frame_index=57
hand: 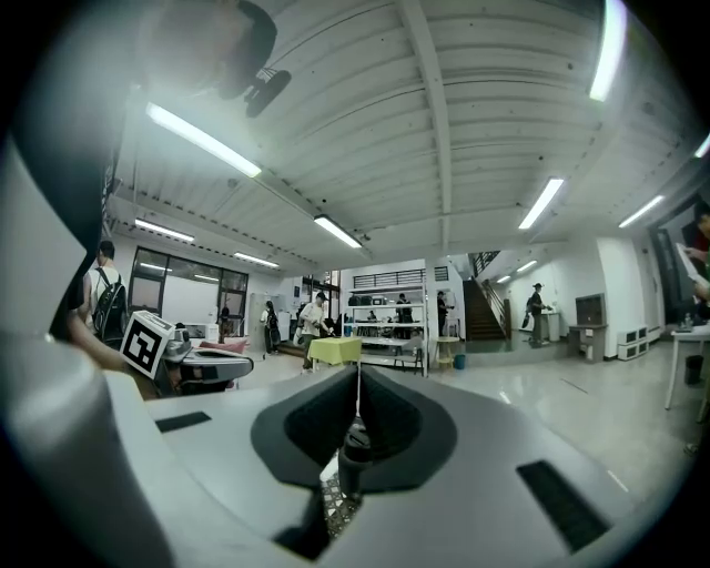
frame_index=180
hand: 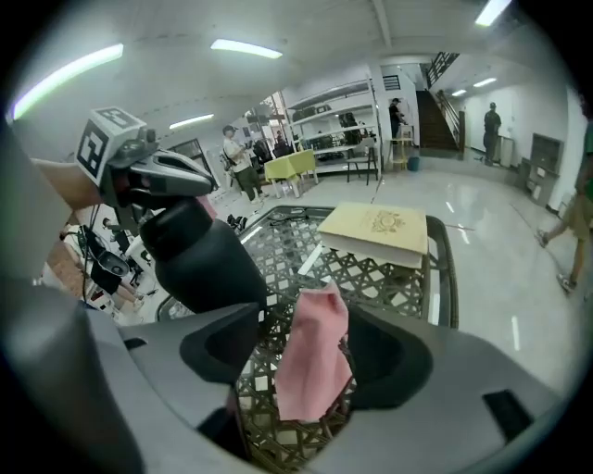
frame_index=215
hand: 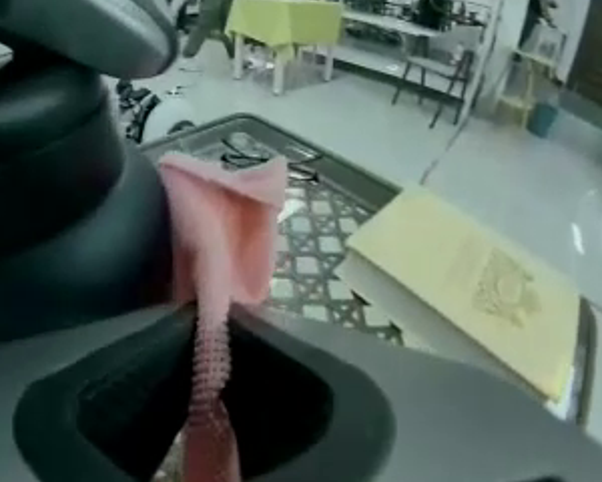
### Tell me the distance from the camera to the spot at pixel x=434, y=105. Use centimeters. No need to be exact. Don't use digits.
Two hundred sixty-four centimetres

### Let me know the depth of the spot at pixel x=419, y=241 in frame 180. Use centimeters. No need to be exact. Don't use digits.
Twenty-one centimetres

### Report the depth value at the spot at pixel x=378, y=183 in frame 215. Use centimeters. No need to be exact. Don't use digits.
Forty-five centimetres

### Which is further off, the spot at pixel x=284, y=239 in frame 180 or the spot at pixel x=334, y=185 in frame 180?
The spot at pixel x=334, y=185 in frame 180

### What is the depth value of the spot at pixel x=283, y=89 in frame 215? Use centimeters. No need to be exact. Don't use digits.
Two hundred forty centimetres

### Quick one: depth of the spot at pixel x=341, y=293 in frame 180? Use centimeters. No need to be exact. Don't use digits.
Twenty-four centimetres

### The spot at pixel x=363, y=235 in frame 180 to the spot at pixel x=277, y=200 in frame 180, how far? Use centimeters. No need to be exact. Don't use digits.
Two hundred sixty-four centimetres

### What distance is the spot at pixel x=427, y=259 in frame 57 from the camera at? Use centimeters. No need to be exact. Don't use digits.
Three hundred seventy-five centimetres

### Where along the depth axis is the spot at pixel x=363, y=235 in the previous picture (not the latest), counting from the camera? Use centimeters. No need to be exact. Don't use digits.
Twenty-six centimetres

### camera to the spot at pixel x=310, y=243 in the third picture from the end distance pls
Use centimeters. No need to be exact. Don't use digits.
Three hundred seventy-five centimetres

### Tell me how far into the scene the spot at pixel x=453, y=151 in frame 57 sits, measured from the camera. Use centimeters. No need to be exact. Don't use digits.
One hundred thirty-six centimetres

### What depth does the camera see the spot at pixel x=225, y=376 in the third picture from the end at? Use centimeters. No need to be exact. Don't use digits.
Eighteen centimetres

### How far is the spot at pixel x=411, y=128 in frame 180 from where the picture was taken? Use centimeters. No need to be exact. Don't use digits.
Three hundred one centimetres

